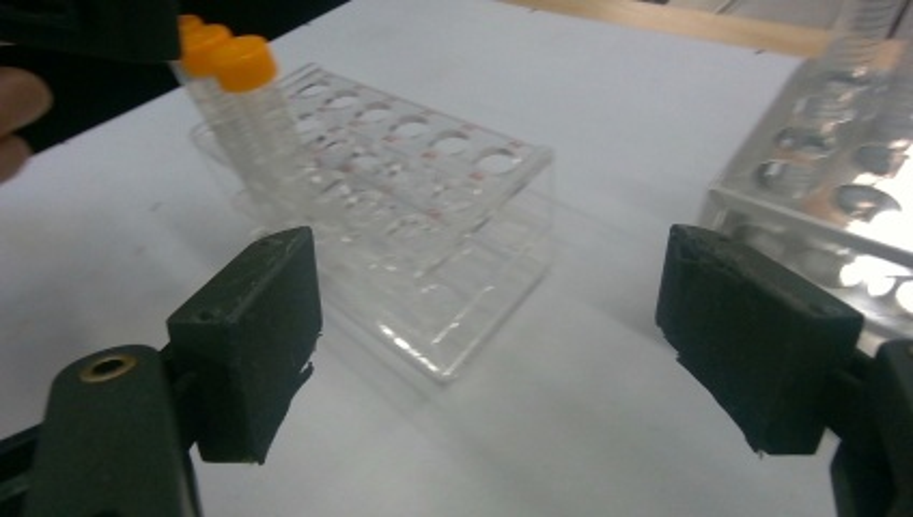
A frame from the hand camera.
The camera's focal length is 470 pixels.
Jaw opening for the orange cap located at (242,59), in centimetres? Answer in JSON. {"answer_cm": 1.9}
